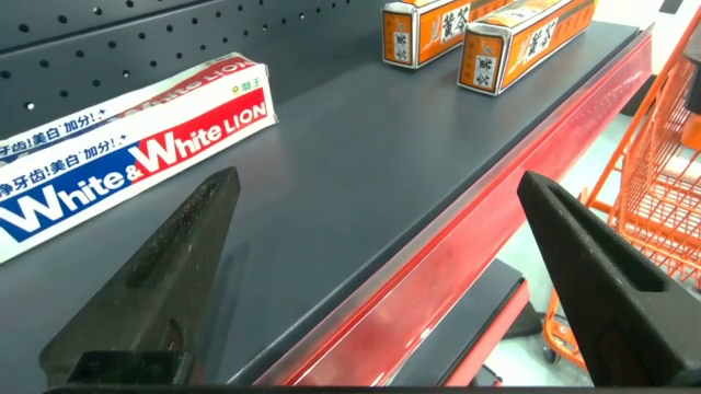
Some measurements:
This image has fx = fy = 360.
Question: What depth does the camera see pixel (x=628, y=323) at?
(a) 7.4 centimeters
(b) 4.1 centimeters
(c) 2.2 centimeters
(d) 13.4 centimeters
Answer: (a) 7.4 centimeters

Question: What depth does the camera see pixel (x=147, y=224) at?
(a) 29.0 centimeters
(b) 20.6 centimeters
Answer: (b) 20.6 centimeters

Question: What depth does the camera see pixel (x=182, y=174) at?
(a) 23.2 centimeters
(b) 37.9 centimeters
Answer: (a) 23.2 centimeters

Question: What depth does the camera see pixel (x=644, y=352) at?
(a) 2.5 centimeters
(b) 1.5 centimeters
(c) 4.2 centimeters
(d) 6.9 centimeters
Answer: (d) 6.9 centimeters

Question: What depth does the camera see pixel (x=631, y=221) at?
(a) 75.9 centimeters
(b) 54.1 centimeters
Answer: (a) 75.9 centimeters

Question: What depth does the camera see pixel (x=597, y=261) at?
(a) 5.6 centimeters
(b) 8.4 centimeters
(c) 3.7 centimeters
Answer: (b) 8.4 centimeters

